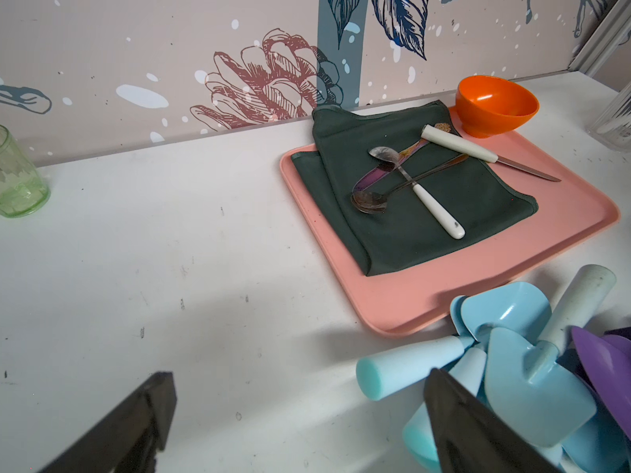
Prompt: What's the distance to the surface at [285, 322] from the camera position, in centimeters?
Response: Roughly 25.6 centimeters

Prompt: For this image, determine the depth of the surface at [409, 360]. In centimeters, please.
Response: Roughly 19.7 centimeters

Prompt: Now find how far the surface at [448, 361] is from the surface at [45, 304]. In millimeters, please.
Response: Roughly 373 millimeters

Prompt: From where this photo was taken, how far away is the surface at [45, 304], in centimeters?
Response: Roughly 24.6 centimeters

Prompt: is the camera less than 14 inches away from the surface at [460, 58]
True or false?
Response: False

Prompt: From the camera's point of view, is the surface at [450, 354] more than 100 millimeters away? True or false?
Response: True

